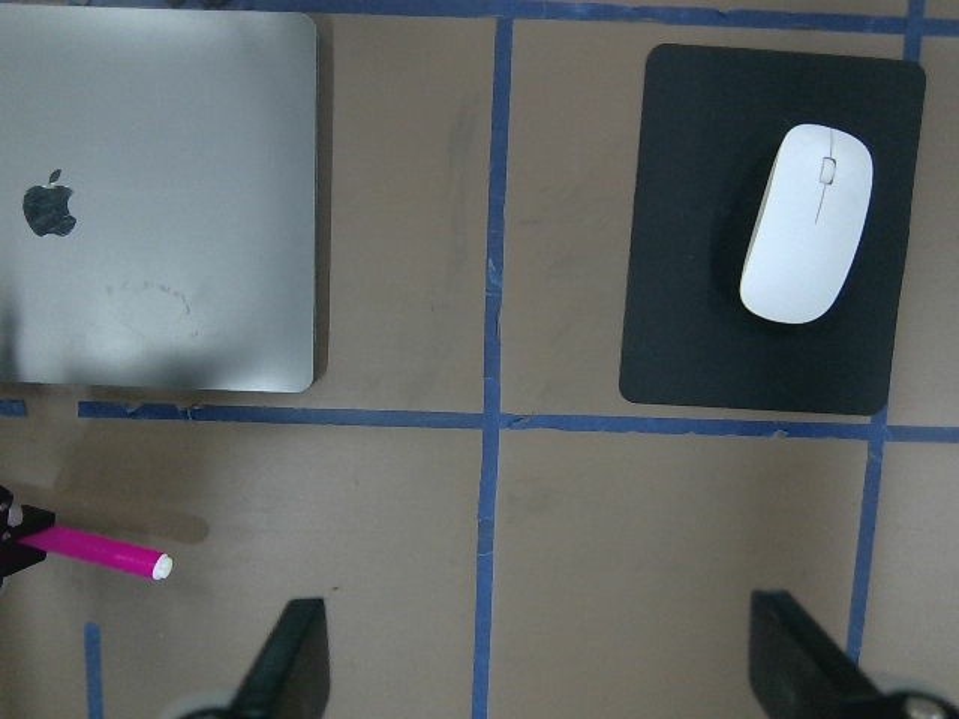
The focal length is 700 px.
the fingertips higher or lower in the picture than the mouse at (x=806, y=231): lower
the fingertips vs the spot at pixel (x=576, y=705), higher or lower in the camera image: higher
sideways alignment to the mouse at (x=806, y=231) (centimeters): 17.0 to the right
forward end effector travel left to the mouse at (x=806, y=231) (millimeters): 246
